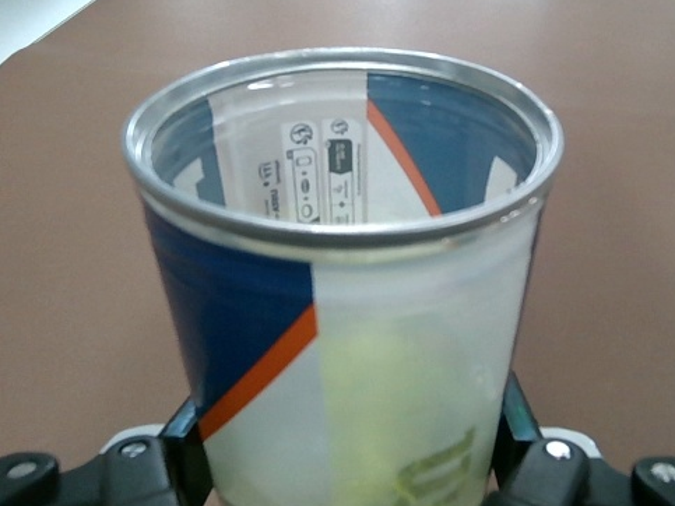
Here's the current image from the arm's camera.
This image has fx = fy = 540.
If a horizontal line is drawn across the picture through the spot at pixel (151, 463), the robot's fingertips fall above it.
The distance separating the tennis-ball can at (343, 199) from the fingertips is 7 centimeters.
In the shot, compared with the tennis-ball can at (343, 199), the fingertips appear lower.
